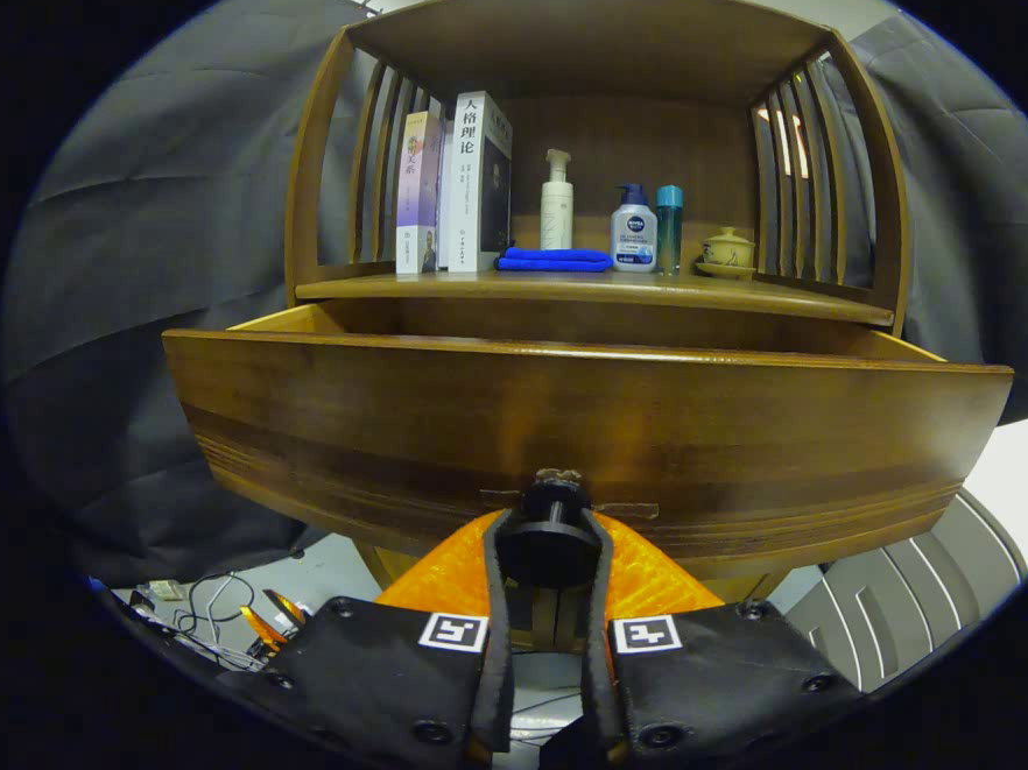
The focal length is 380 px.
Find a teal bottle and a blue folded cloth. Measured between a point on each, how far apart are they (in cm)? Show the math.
Teal bottle: pixel (669, 228), depth ≈ 46.1 cm
Blue folded cloth: pixel (555, 261), depth ≈ 43.1 cm
Gap in the image plane ≈ 16.5 cm
Depth gap = 46.1 - 43.1 = 3.0 cm
Total distance = sqrt(gap in the image plane^2 + depth gap^2) = sqrt(16.5^2 + 3.0^2) = 16.8 cm
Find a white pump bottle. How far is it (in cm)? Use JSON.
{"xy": [557, 205], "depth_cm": 46.2}
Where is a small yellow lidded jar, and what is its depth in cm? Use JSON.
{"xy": [727, 249], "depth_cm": 46.1}
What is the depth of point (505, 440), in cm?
14.9
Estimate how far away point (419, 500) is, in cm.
16.4
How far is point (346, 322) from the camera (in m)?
0.334
